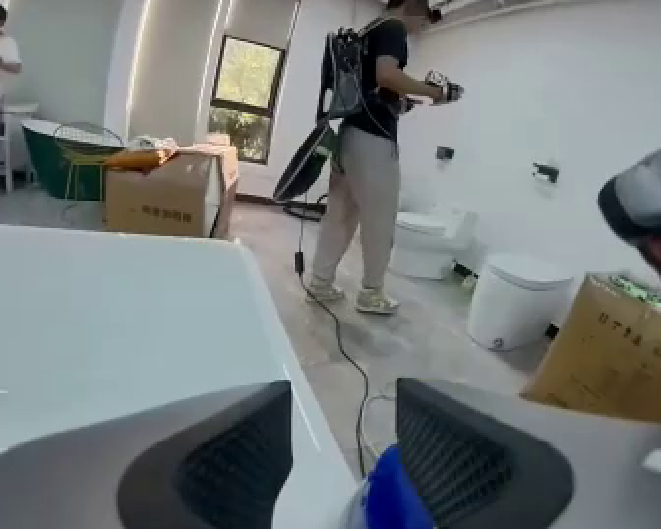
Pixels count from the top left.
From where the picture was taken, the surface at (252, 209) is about 3.18 meters away.
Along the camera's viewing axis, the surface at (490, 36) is 2.14 meters out.
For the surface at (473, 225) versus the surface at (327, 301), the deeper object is the surface at (473, 225).
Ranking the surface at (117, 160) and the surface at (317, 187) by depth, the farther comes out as the surface at (317, 187).
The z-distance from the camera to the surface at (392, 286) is 2.12 meters.
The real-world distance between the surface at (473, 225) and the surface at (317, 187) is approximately 2.02 meters.
